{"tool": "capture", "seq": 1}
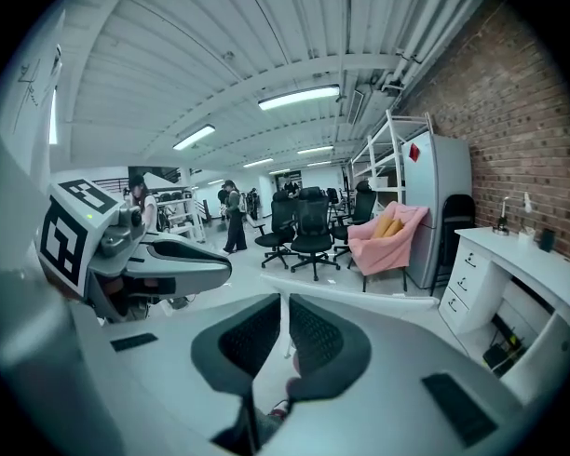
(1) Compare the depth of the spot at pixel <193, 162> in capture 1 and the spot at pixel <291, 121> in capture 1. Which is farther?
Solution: spot at pixel <193, 162> in capture 1
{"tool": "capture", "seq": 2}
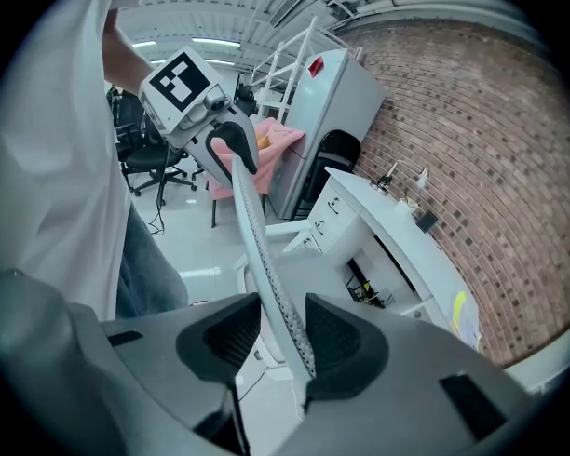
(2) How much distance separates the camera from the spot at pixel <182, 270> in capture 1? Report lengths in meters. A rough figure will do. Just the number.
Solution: 0.1
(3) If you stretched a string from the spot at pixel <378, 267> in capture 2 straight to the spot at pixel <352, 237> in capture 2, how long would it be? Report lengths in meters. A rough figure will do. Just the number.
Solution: 0.4
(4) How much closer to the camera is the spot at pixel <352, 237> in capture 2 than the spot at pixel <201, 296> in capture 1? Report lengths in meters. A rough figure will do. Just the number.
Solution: 0.7
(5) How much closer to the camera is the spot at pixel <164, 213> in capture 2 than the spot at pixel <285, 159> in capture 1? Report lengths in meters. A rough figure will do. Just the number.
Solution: 3.8
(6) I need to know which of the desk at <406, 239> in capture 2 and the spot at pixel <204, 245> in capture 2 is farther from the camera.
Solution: spot at pixel <204, 245> in capture 2
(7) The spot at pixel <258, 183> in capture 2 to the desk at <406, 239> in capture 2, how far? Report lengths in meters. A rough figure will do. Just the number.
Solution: 1.1
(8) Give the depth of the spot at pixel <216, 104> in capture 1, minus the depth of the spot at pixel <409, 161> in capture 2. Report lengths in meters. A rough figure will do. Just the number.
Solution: 1.1
